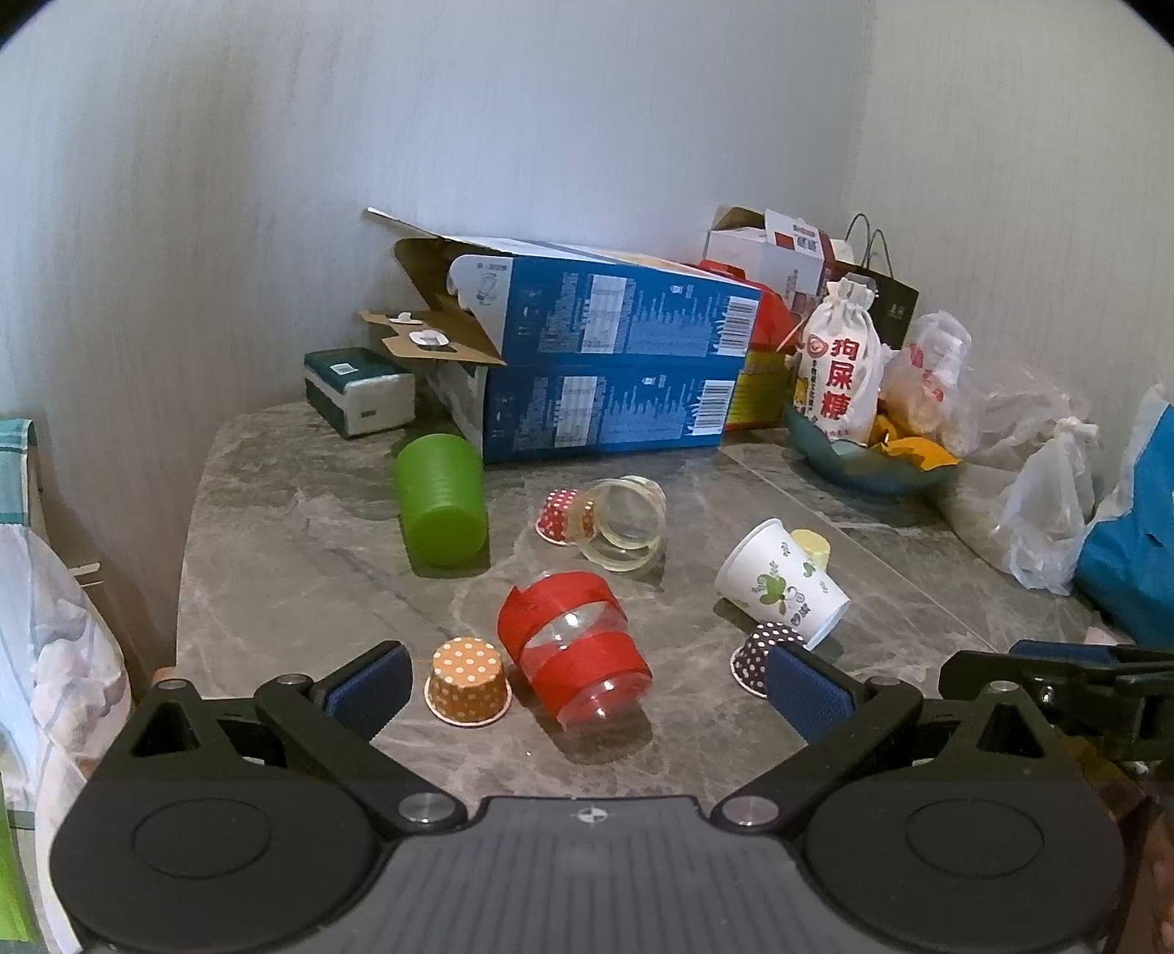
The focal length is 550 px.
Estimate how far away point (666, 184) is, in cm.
73.4
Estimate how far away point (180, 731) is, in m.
0.07
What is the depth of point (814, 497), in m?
0.59
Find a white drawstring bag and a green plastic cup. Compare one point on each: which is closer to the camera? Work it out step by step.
White drawstring bag: at (841, 356), depth ≈ 55.6 cm
Green plastic cup: at (438, 468), depth ≈ 38.8 cm
Compare the depths: 38.8 < 55.6
Answer: green plastic cup
